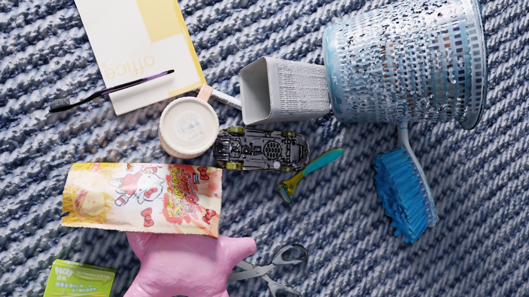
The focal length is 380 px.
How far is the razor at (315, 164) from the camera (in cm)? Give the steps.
Edge pixels: (280, 195), (344, 151)
Physical size across the view ≈ 12.9 cm
Size in the image = √((344 - 280)² + (195 - 151)²) = 78 px
Depth = focal length · physical size / size in the image = 380 · 12.9 / 78 = 62.8 cm
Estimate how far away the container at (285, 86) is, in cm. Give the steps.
Edge pixels: (239, 90), (328, 90)
Physical size across the view ≈ 13.8 cm
Size in the image = 328 - 239 = 89 px
Depth = focal length · physical size / size in the image = 380 · 13.8 / 89 = 58.9 cm
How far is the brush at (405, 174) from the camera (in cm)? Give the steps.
Edge pixels: (397, 121), (432, 225)
Physical size across the view ≈ 19.2 cm
Size in the image = √((432 - 397)² + (225 - 121)²) = 110 px
Depth = focal length · physical size / size in the image = 380 · 19.2 / 110 = 66.3 cm
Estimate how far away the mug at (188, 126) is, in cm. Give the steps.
Edge pixels: (204, 84), (204, 152)
Physical size across the view ≈ 10.0 cm
Size in the image = 152 - 84 = 68 px
Depth = focal length · physical size / size in the image = 380 · 10.0 / 68 = 55.9 cm
